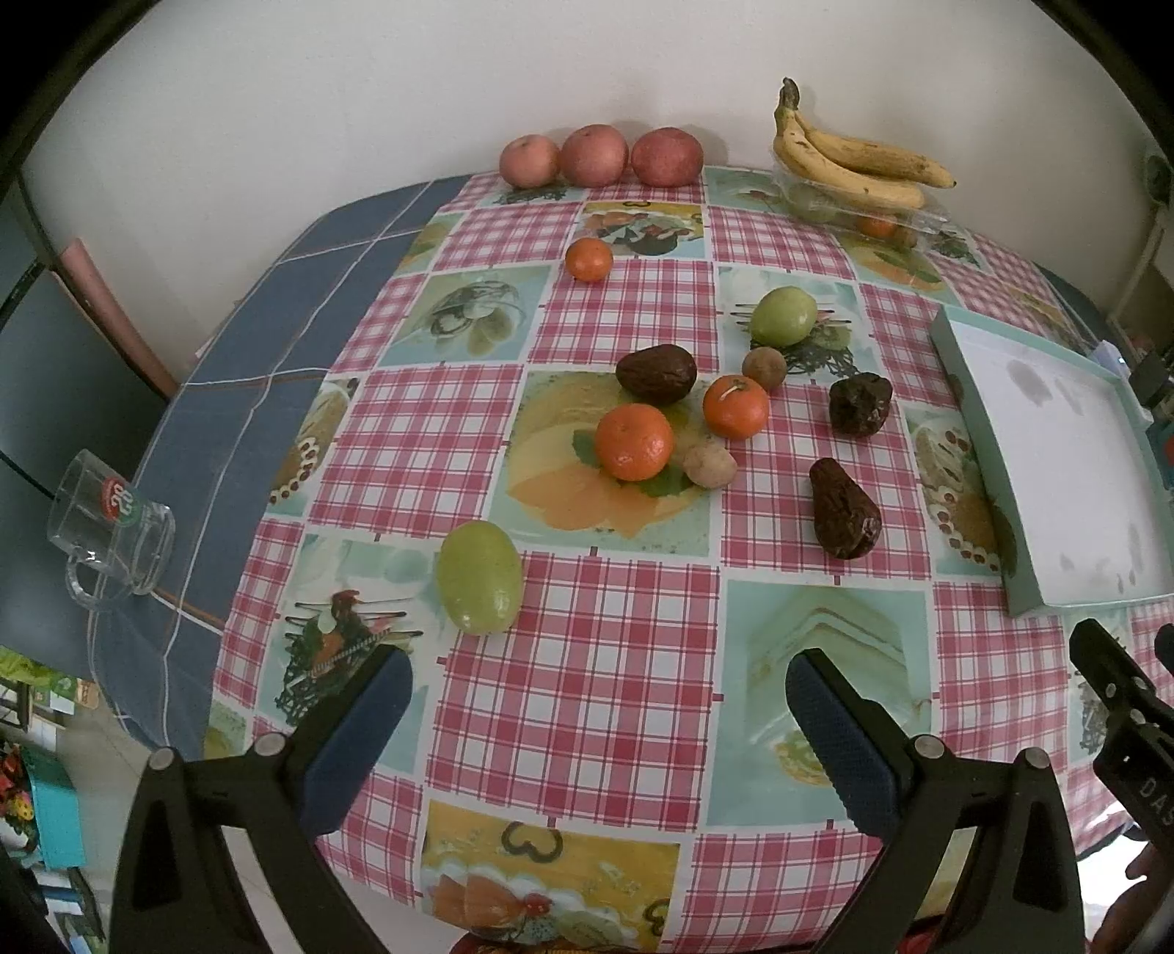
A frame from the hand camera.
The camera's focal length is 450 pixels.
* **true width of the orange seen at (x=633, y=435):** 39 millimeters.
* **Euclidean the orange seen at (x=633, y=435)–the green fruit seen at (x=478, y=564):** 94 millimeters.
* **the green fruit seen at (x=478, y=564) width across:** 38 millimeters.
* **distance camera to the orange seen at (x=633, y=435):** 213 millimeters.
